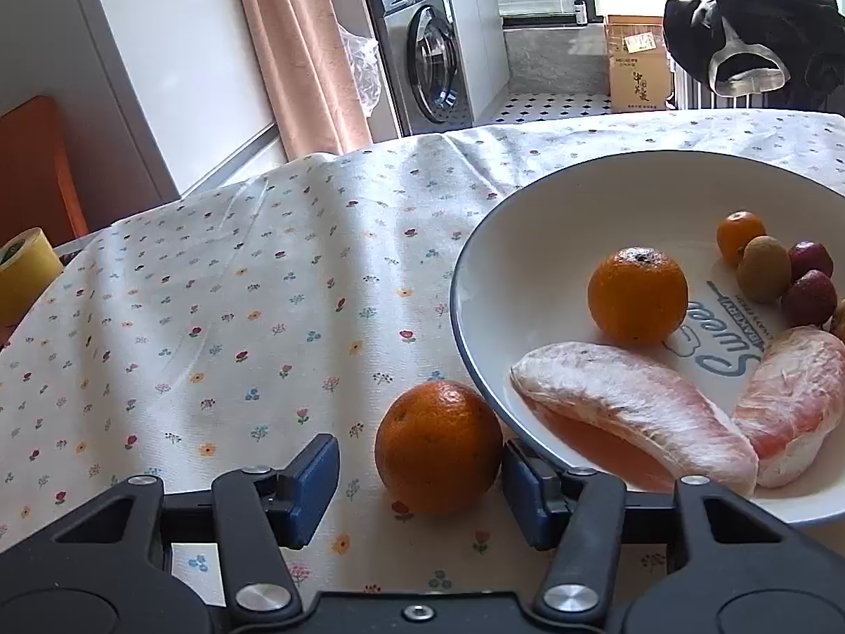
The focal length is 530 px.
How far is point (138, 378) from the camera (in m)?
0.24
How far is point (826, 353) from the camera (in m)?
0.14
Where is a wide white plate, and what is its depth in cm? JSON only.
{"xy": [518, 292], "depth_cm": 20.9}
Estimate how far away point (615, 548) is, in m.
0.07
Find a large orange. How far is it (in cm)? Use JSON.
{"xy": [440, 435], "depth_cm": 14.9}
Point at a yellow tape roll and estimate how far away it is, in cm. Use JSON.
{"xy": [15, 277], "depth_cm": 33.3}
